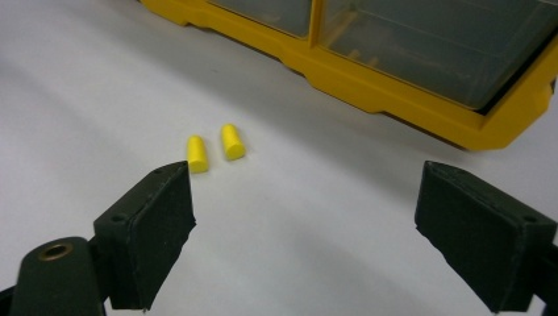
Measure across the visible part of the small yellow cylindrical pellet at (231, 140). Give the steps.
Real size ~ 2.2 cm
Opposite edges: (226, 125), (237, 158)
Apparent size = sqrt((237 - 226)**2 + (158 - 125)**2) = 35 px
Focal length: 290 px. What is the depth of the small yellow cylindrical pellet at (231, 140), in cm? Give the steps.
Depth = focal length * real size / apparent size = 290 * 2.2 / 35 = 18.2 cm
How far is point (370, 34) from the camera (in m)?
0.174
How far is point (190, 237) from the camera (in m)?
0.147
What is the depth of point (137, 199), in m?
0.070
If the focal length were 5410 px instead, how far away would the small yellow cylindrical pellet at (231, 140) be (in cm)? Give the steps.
Depth = focal length * real size / apparent size = 5410 * 2.2 / 35 = 340.1 cm
